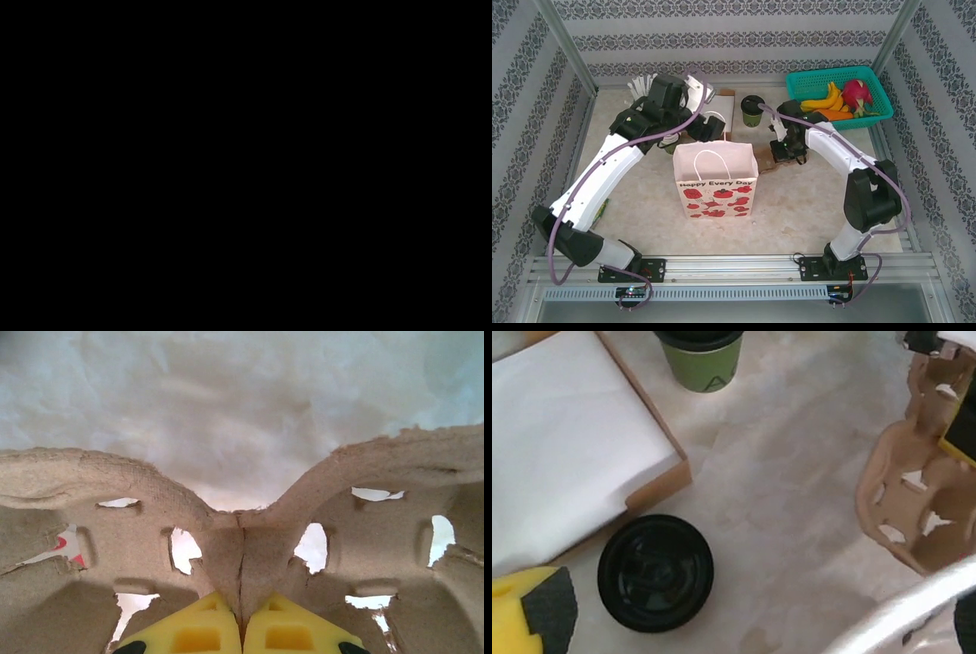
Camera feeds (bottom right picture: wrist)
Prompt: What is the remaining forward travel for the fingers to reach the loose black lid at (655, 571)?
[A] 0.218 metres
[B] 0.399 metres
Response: A

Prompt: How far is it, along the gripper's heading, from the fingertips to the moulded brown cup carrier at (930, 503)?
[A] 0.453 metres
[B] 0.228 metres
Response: B

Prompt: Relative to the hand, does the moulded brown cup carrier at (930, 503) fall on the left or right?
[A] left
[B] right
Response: B

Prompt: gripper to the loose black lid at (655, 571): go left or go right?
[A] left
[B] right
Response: A

